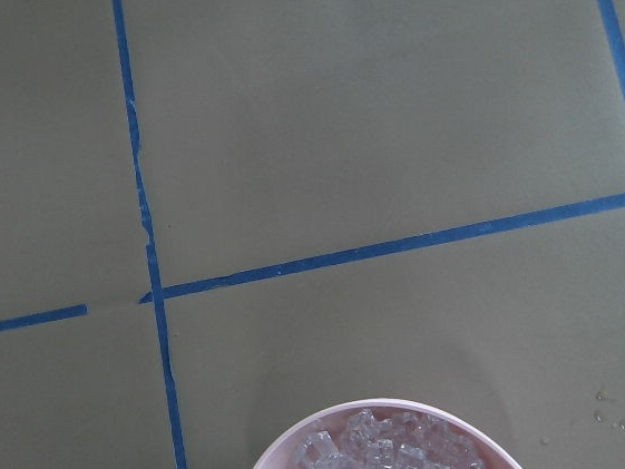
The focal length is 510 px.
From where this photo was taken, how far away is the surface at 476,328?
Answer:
39.8 centimetres
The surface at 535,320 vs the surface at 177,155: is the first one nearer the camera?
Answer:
yep
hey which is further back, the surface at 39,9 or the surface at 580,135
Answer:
the surface at 39,9
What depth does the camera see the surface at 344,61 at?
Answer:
43.4 centimetres
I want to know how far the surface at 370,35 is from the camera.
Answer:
43.1 centimetres
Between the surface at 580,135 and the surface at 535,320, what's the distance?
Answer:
14.4 centimetres
